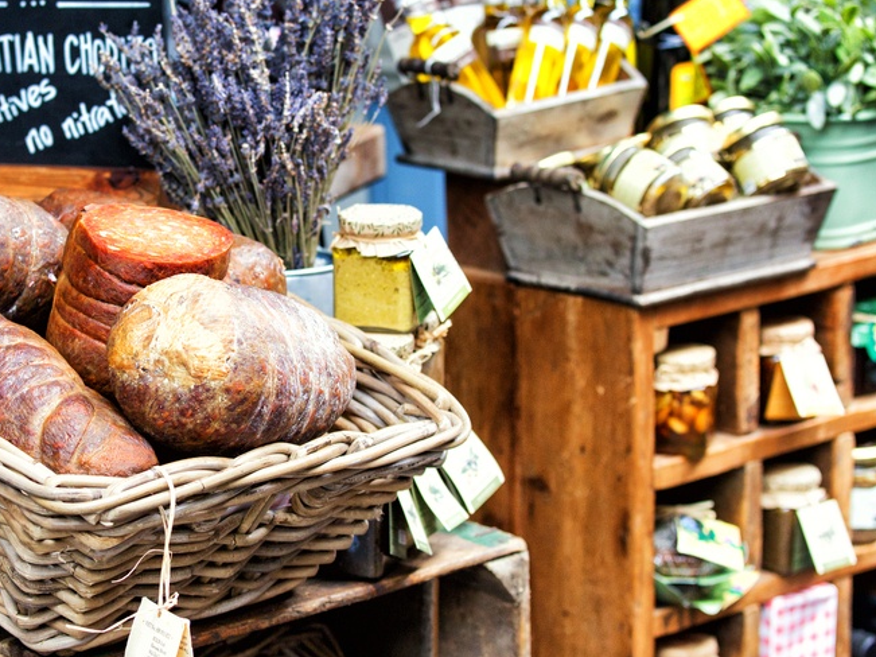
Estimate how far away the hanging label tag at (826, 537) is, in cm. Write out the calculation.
Opposite edges: (814, 503), (836, 569)
Physical span ≈ 10.5 cm
Span in the image = √((836 - 814)² + (569 - 503)²) = 70 px
Focal length ≈ 1380 px
Distance from the camera = focal length · physical span / span in the image = 1380 · 10.5 / 70 = 207.0 cm
